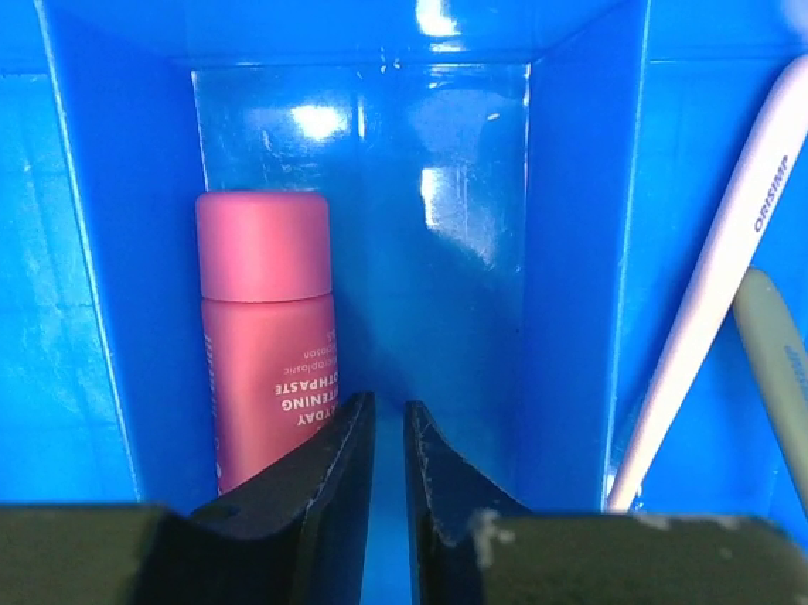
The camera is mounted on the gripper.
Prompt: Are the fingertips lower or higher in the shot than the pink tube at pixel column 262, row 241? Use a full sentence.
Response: The fingertips are lower in the shot.

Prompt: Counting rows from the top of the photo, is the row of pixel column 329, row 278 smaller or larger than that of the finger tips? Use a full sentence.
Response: The row number is smaller for pixel column 329, row 278.

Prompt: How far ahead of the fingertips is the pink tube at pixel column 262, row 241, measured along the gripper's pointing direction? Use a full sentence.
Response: Looking down the gripper's axis, the fingertips are behind the pink tube by 0.7 cm.

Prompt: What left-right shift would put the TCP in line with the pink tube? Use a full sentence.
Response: The lateral offset of the pink tube from the gripper fingertips is 2.5 cm to the left.

